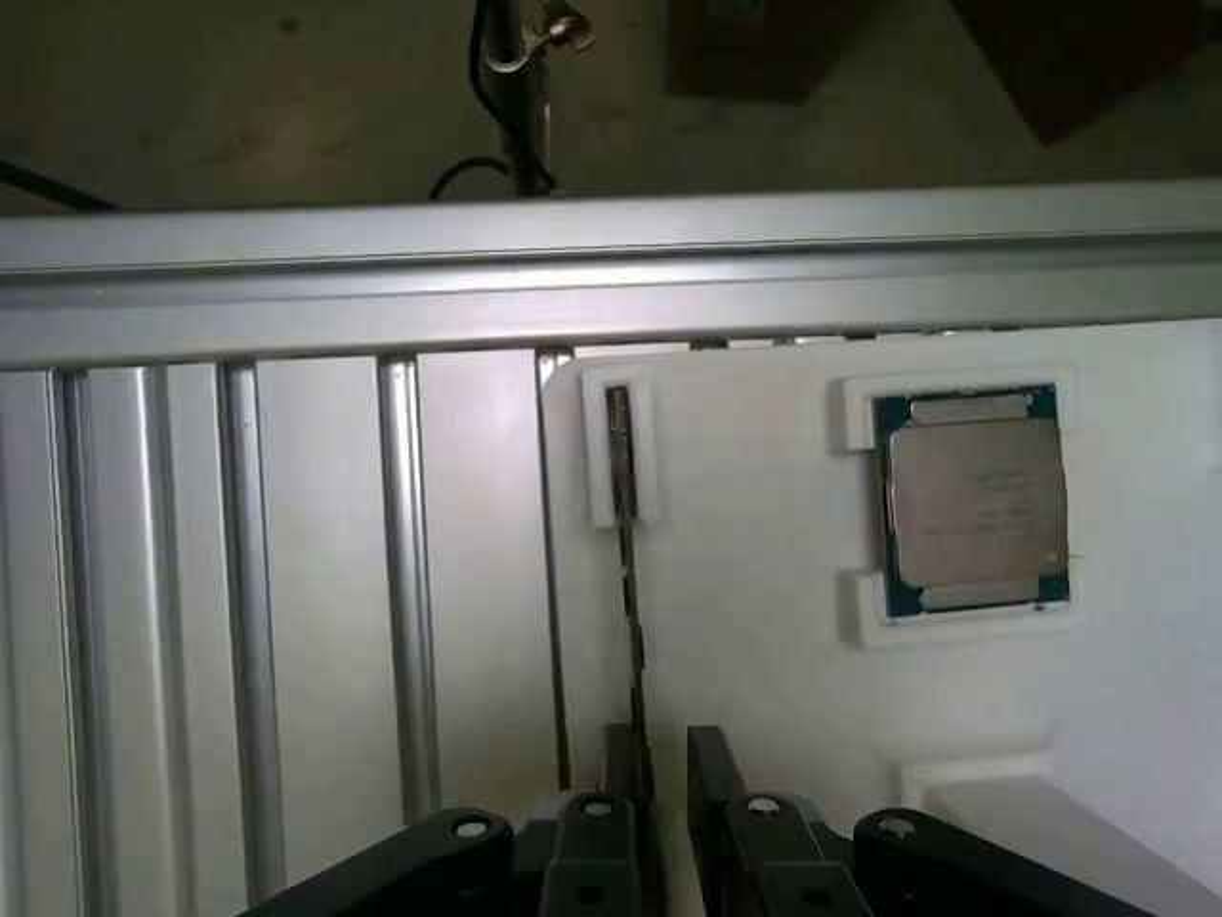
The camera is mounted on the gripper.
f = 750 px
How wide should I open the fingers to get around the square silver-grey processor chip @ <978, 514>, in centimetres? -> 4.3
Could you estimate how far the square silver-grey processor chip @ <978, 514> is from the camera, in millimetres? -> 177
